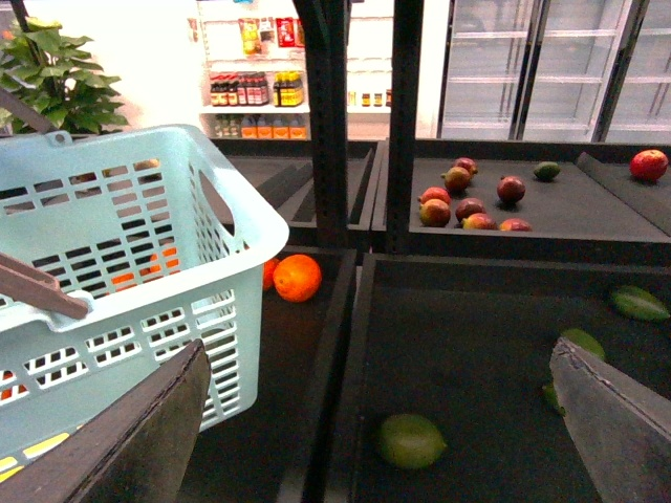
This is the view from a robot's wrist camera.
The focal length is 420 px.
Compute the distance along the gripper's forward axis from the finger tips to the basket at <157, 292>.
I'd say 11.7cm.
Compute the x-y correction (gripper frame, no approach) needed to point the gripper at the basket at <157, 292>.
It's 10.9cm left and 6.6cm down in the gripper's frame.
